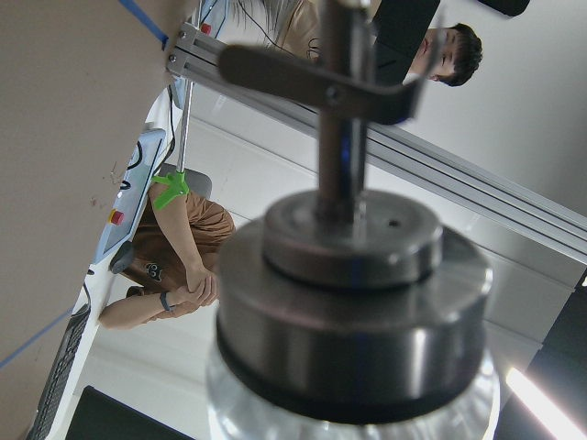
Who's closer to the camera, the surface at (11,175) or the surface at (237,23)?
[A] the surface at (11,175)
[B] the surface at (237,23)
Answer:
A
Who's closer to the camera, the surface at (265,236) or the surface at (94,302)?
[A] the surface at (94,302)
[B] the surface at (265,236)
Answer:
B
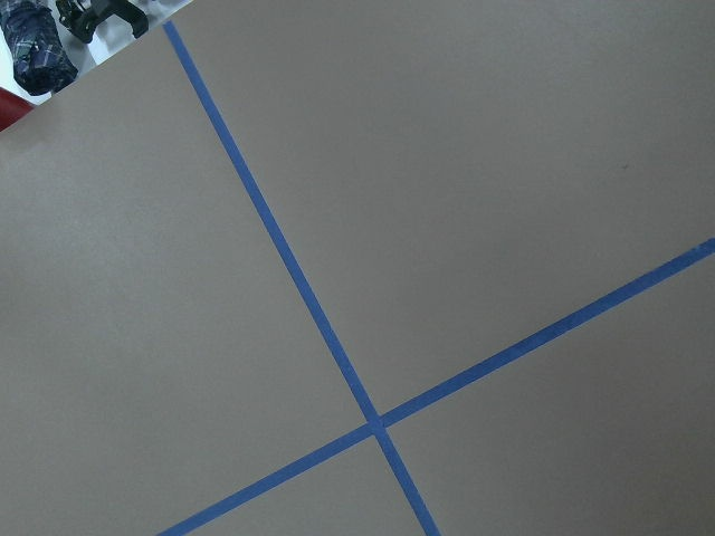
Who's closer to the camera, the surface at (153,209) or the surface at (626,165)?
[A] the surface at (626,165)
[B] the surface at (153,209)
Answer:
A
